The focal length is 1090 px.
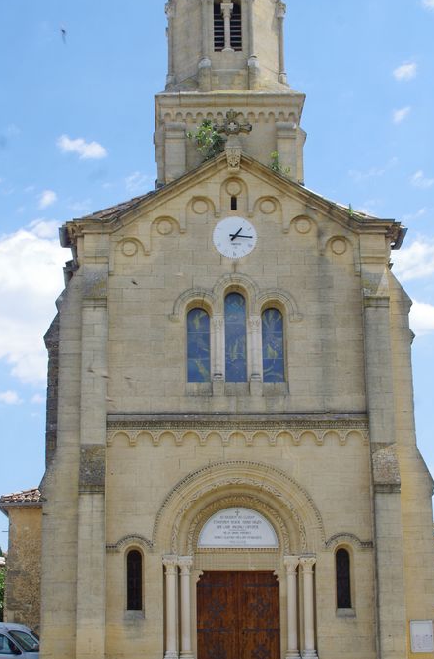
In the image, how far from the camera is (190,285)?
24.3 m

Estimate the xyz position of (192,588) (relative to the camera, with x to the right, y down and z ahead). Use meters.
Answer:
(-0.51, 5.36, 22.81)

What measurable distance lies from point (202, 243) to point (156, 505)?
19.6 ft

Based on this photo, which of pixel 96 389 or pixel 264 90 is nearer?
pixel 96 389

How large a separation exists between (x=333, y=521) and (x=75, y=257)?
354 inches

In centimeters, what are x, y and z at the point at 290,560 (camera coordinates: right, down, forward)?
(154, 481, 2297)

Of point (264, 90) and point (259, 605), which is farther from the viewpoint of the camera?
point (264, 90)

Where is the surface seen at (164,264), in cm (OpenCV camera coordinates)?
(-117, -147, 2446)

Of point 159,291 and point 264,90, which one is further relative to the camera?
point 264,90

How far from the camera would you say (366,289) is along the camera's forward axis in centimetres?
2428

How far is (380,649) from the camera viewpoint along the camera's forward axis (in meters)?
22.2

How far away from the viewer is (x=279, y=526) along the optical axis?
2326 centimetres

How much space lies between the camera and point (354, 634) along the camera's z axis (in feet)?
74.2

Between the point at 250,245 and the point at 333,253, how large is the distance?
1.89m

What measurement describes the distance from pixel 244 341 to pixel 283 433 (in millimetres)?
2249

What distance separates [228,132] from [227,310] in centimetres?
461

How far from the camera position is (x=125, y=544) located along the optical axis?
2269 cm

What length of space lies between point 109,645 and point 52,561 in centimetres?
205

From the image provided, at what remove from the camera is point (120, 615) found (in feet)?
73.4

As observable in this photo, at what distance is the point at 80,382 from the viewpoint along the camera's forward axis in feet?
77.1

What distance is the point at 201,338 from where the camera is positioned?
952 inches
